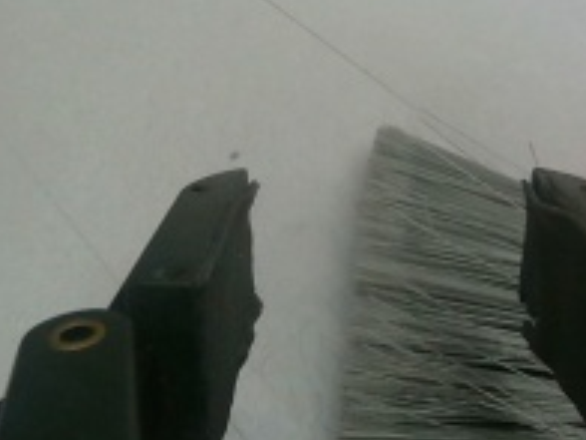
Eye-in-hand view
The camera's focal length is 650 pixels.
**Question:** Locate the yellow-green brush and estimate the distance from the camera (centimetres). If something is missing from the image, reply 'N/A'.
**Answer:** N/A

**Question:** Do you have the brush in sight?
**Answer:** Yes.

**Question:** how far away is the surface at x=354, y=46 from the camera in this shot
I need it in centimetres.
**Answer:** 19.8

